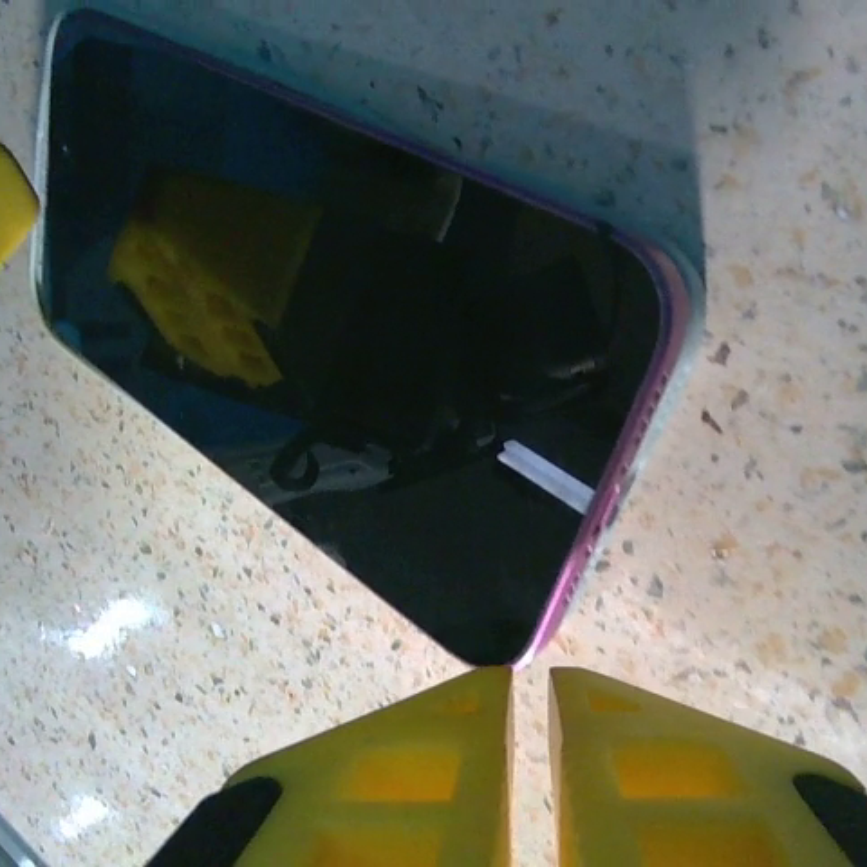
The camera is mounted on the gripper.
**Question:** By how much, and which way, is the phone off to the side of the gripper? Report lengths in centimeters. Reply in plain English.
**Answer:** That's 3.1 centimeters to the left.

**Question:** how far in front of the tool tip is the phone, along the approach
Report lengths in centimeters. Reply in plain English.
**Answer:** It's 5.3 centimeters.

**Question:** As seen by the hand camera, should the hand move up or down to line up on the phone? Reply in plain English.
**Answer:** Up from the camera's view.

